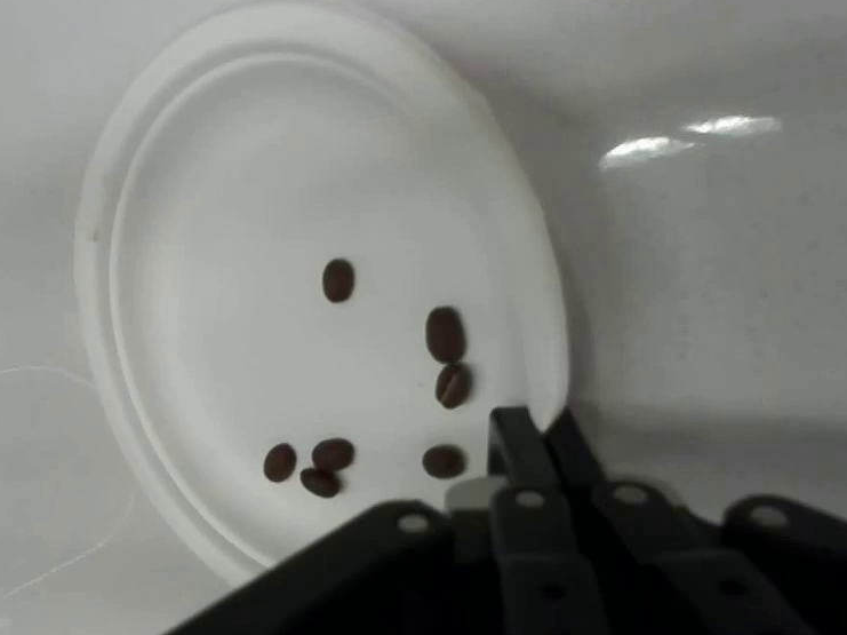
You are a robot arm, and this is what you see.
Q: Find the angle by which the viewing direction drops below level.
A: around 58°
